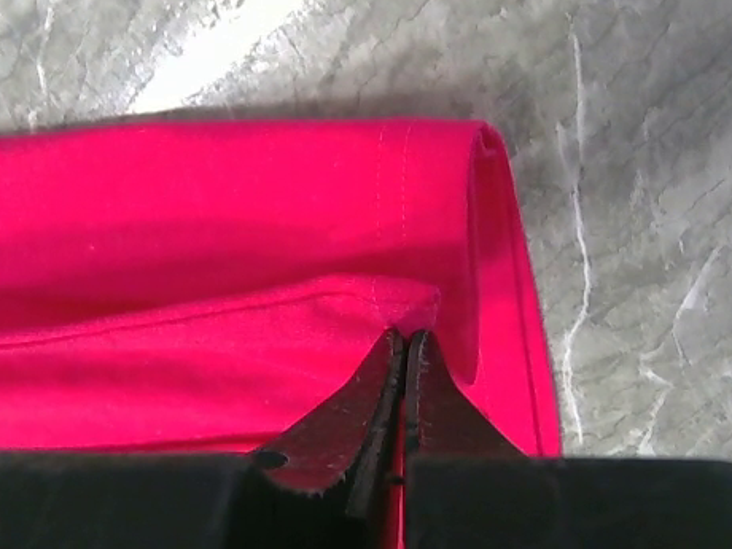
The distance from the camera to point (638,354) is 0.19m.
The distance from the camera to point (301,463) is 0.08m.
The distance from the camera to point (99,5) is 0.17m.
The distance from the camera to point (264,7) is 0.16m.
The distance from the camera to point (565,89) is 0.15m.
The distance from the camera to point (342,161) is 0.16m.
